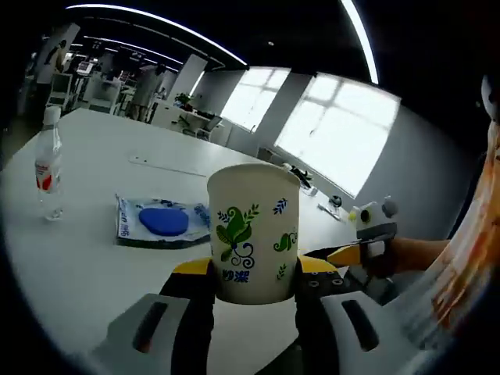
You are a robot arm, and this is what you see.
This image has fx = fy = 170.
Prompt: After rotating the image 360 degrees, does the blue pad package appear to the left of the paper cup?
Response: Yes

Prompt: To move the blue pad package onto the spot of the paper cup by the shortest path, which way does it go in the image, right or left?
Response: Right

